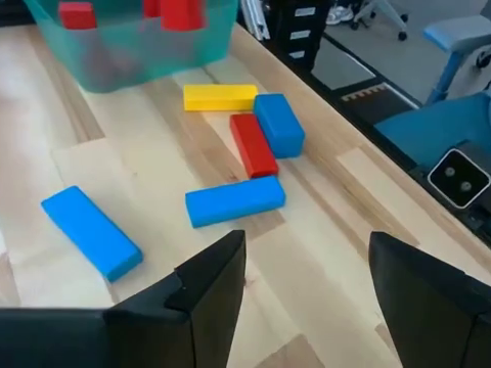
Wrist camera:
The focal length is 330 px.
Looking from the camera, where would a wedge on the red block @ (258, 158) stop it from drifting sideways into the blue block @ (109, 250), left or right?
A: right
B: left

B

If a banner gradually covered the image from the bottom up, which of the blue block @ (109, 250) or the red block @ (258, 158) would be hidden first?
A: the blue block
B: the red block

A

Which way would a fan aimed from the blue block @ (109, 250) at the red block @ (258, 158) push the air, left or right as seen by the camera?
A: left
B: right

B

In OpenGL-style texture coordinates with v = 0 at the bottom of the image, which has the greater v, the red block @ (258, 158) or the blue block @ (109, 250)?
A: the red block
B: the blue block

A

